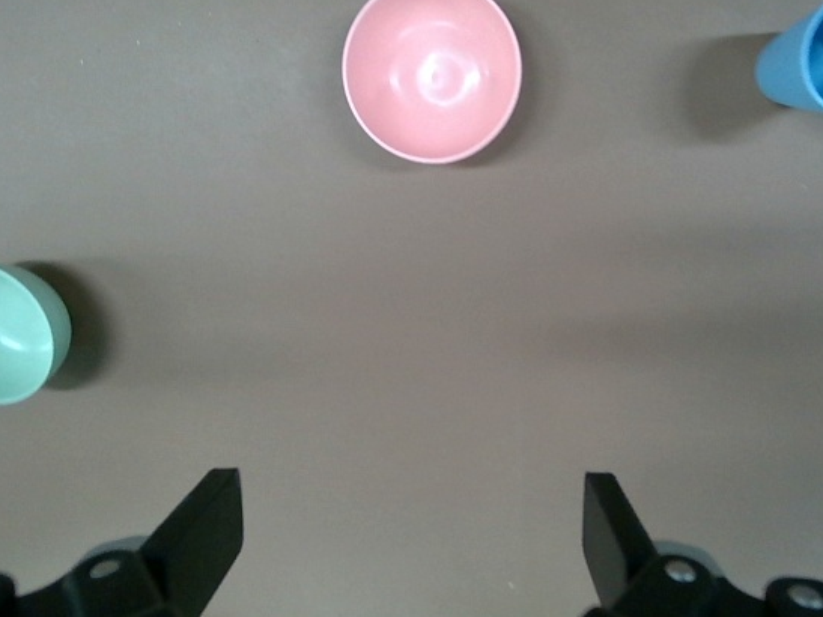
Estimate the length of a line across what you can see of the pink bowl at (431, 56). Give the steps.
True span ≈ 13.5 cm
Opposite edges: (343, 69), (521, 69)
Span in the image = 521 − 343 = 178 px
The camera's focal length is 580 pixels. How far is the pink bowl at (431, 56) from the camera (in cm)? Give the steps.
Depth = focal length × true span ÷ span in the image = 580 × 13.5 ÷ 178 = 44.0 cm
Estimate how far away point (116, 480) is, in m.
0.612
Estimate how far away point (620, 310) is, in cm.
52.1
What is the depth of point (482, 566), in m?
0.597
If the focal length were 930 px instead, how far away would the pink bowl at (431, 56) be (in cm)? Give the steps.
Depth = focal length × true span ÷ span in the image = 930 × 13.5 ÷ 178 = 70.5 cm
